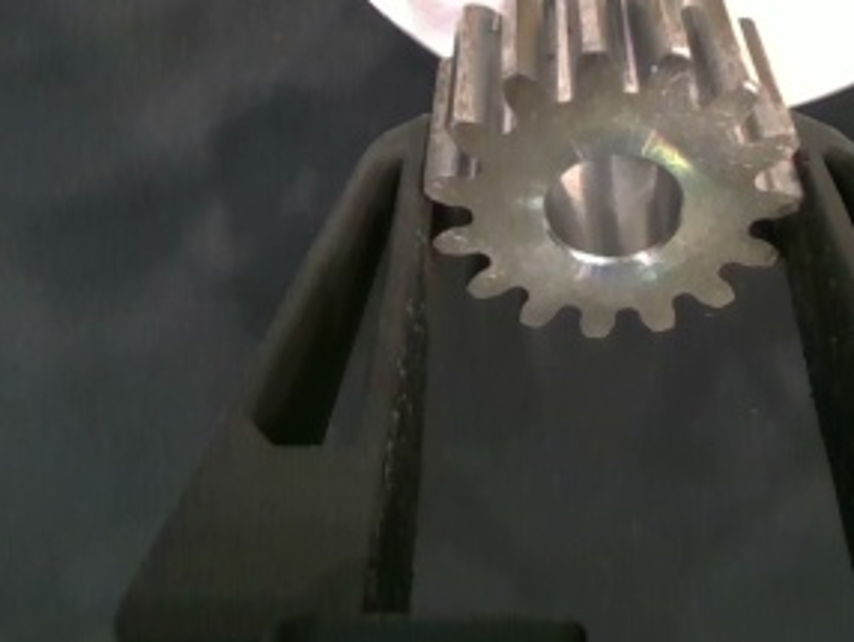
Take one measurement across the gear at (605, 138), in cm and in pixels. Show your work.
Physical span ≈ 3.9 cm
Edges: (428, 154), (788, 122)
Span in the image = √((788 - 428)² + (154 - 122)²) = 361 px
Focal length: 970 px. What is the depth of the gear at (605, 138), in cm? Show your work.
Depth = focal length · physical span / span in the image = 970 · 3.9 / 361 = 10.5 cm
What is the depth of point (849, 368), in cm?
9.2
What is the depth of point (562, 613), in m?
0.217
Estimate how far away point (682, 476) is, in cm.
20.2
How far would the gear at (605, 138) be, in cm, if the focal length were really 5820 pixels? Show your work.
Depth = focal length · physical span / span in the image = 5820 · 3.9 / 361 = 62.9 cm
